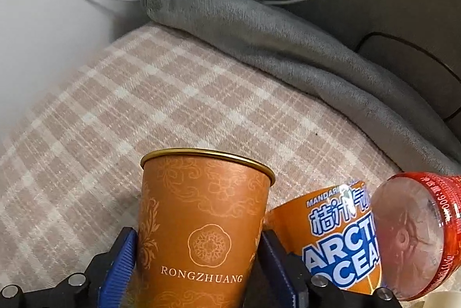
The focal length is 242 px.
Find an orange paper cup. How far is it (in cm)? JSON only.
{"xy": [202, 257], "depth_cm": 9.0}
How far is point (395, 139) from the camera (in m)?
0.156
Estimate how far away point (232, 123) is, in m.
0.188
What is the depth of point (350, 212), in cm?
9.5
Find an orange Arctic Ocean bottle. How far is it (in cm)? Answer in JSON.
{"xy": [342, 234], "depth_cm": 9.3}
